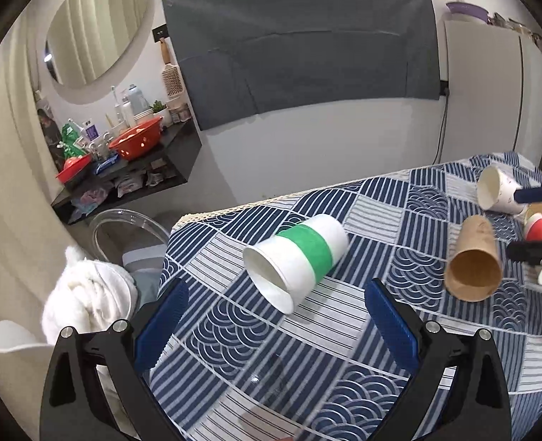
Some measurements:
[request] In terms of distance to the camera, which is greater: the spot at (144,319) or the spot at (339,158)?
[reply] My answer is the spot at (339,158).
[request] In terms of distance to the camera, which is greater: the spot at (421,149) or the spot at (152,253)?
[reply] My answer is the spot at (421,149).
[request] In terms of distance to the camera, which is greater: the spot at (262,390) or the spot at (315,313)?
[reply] My answer is the spot at (315,313).
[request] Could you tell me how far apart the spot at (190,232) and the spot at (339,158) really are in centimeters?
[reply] Somewhere around 80.4 centimetres.
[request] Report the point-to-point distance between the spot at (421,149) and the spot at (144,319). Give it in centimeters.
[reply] Close to 126.6 centimetres.
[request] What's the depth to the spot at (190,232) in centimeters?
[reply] Depth: 31.6 centimetres.
